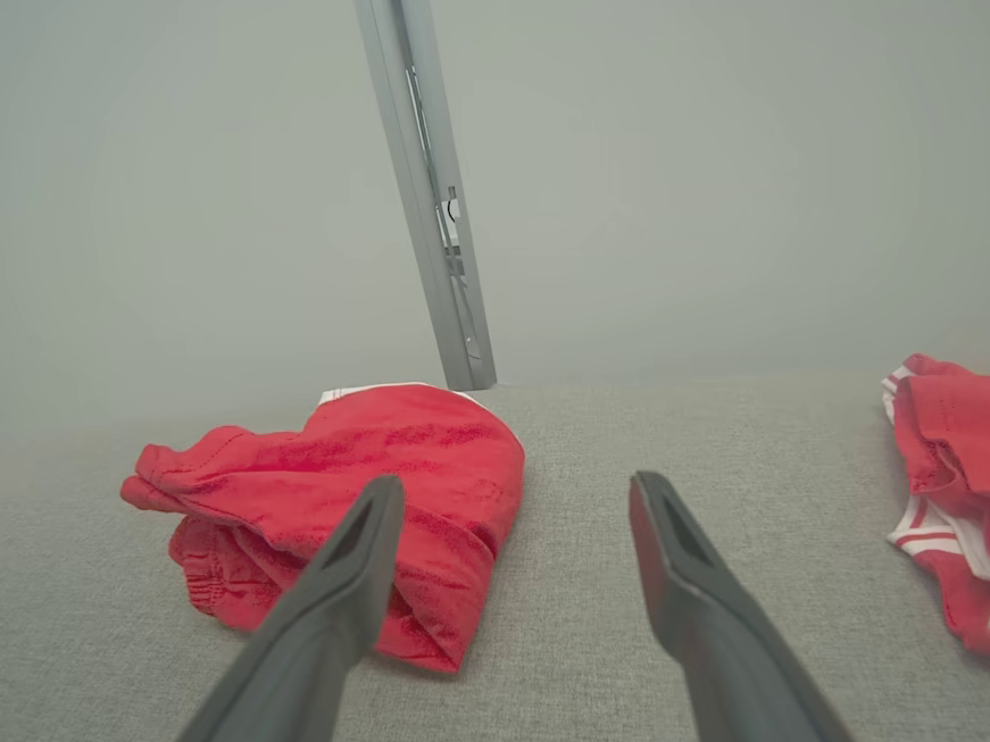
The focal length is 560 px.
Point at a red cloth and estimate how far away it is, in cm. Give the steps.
Position in the image: (264, 489)
Edge pixels: (136, 466), (502, 542)
Size in the image = sqrt((502 - 136)^2 + (542 - 466)^2) = 374 px
Real size ≈ 15.5 cm
Depth = focal length * real size / size in the image = 560 * 15.5 / 374 = 23.2 cm
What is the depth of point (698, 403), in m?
0.390
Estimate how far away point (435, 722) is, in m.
0.201
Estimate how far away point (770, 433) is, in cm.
34.0
